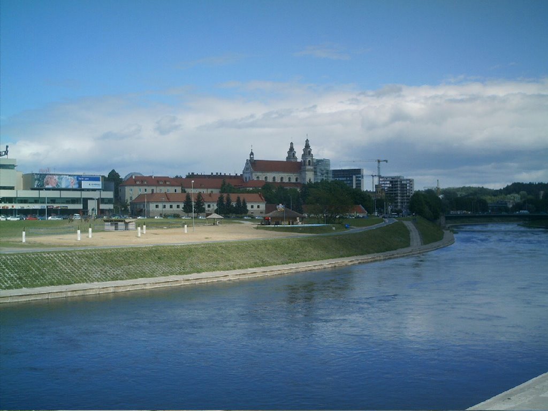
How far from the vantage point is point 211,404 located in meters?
14.3

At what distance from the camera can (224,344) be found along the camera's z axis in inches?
787

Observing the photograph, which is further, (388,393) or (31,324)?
(31,324)

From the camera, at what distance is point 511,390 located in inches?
518

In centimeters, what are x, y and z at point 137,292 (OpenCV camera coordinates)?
(-790, 505, 3212)

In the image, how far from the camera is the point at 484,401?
1398 centimetres

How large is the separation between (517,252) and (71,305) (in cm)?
4948

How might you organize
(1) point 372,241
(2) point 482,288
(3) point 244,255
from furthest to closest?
(1) point 372,241 > (3) point 244,255 > (2) point 482,288

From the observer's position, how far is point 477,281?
37.2m

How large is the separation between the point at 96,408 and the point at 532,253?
5436 cm

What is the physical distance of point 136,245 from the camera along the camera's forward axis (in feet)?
145

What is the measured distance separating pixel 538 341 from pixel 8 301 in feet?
79.9

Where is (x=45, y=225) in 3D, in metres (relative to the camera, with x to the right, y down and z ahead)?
(-29.84, 2.55, 72.38)

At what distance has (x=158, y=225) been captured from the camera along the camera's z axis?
78.9 m

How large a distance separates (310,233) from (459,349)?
48306 mm

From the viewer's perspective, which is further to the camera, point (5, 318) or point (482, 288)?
point (482, 288)

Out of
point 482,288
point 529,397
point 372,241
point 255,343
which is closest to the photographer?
point 529,397

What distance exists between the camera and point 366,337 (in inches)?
827

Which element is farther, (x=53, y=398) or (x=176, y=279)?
(x=176, y=279)

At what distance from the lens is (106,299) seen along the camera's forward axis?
1152 inches

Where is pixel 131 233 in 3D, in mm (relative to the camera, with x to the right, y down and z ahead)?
(-15241, 2945, 59156)

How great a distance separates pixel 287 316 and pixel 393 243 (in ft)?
150

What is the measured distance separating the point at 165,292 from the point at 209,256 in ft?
36.9
